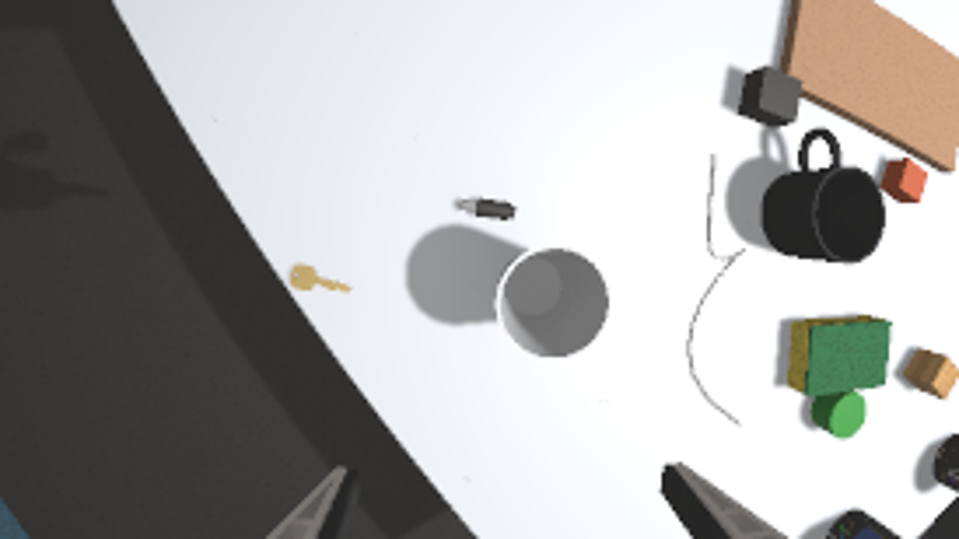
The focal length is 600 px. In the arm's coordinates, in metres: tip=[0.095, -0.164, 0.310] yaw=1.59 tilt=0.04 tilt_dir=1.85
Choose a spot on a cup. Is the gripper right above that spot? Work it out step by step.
Cup: at (554, 302)
Spot straight below the gripper: (462, 286)
Gap right in the picture ~ 0.079 m
Gap up in the picture ~ -0.014 m
Picture right, in the arm's axes = (cos(yaw), sin(yaw)) = (cos(1.59), sin(1.59)) = (-0.019, 1.000)
Picture up, in the arm's axes = (-sin(yaw), cos(yaw)) = (-1.000, -0.019)
Move = gap right * picture right + gap up * picture up = 0.079 * (-0.019, 1.000) + (-0.014) * (-1.000, -0.019) = (0.012, 0.079) m
New position = tip + move = (0.095, -0.164) + (0.012, 0.079) = (0.107, -0.085) m
Distance to move = sqrt(0.012**2 + 0.079**2) = 0.080 m
Lined up (within 0.02 m)? 0.080 >= 0.02, so no
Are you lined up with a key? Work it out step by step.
Key: at (309, 278)
Spot straight below the gripper: (462, 286)
Gap right in the picture ~ -0.129 m
Gap up in the picture ~ 0.007 m
Picture right, in the arm's axes = (cos(yaw), sin(yaw)) = (cos(1.59), sin(1.59)) = (-0.019, 1.000)
Picture up, in the arm's axes = (-sin(yaw), cos(yaw)) = (-1.000, -0.019)
Move = gap right * picture right + gap up * picture up = -0.129 * (-0.019, 1.000) + 0.007 * (-1.000, -0.019) = (-0.005, -0.129) m
New position = tip + move = (0.095, -0.164) + (-0.005, -0.129) = (0.090, -0.293) m
Distance to move = sqrt((-0.005)**2 + (-0.129)**2) = 0.129 m
Lined up (within 0.02 m)? 0.129 >= 0.02, so no
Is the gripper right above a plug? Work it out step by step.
Plug: at (491, 208)
Spot straight below the gripper: (462, 286)
Gap right in the picture ~ 0.024 m
Gap up in the picture ~ 0.067 m
Picture right, in the arm's axes = (cos(yaw), sin(yaw)) = (cos(1.59), sin(1.59)) = (-0.019, 1.000)
Picture up, in the arm's axes = (-sin(yaw), cos(yaw)) = (-1.000, -0.019)
Move = gap right * picture right + gap up * picture up = 0.024 * (-0.019, 1.000) + 0.067 * (-1.000, -0.019) = (-0.067, 0.023) m
New position = tip + move = (0.095, -0.164) + (-0.067, 0.023) = (0.028, -0.141) m
Distance to move = sqrt((-0.067)**2 + 0.023**2) = 0.071 m
Lined up (within 0.02 m)? 0.071 >= 0.02, so no
